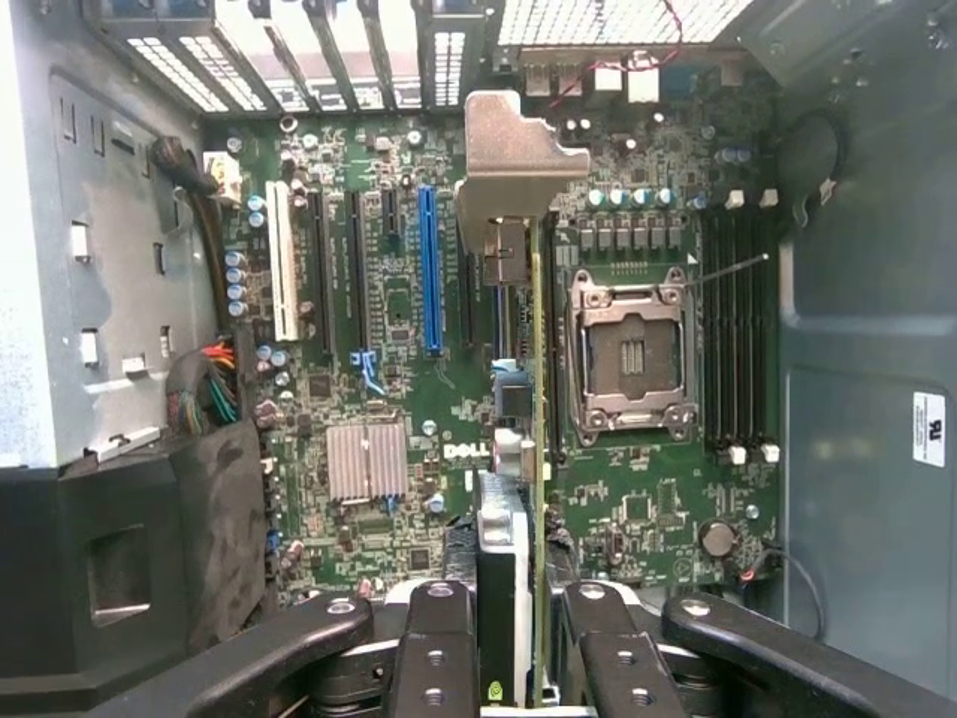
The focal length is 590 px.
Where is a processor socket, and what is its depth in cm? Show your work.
Position in the image: (630, 344)
Edge pixels: (628, 285), (634, 429)
Span in the image = sqrt((634 - 628)^2 + (429 - 285)^2) = 144 px
Actual span: about 8.6 cm
Distance from the camera = focal length * actual span / span in the image = 590 * 8.6 / 144 = 35.2 cm
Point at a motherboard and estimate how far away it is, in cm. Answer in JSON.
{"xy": [383, 332], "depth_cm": 34.6}
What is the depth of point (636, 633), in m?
0.091
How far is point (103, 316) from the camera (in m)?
0.230
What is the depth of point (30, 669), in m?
0.199
